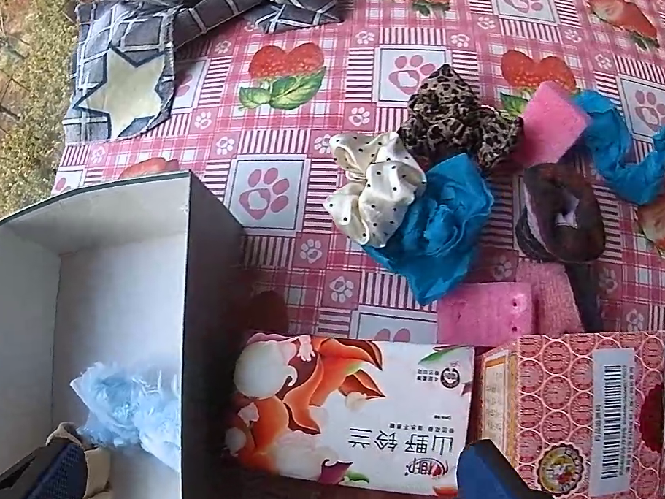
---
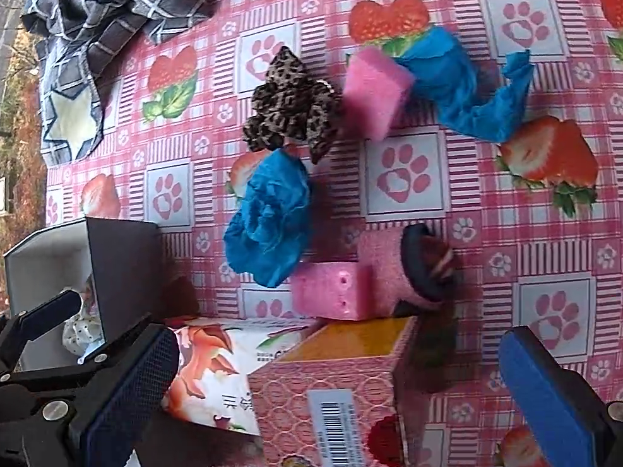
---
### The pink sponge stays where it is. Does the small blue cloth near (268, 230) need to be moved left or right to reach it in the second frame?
right

